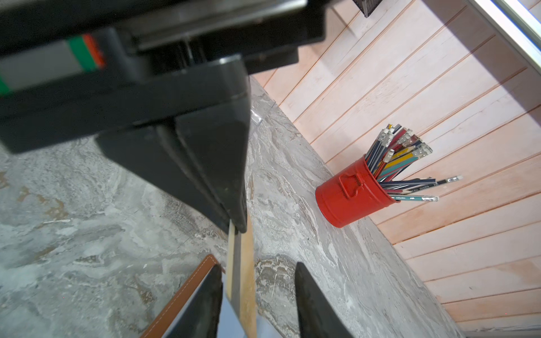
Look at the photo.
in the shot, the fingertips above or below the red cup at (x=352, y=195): Below
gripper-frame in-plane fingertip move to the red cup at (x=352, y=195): Right: 17.1 cm, down: 10.6 cm
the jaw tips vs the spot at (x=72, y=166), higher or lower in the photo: Lower
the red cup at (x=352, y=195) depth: 33.3 cm
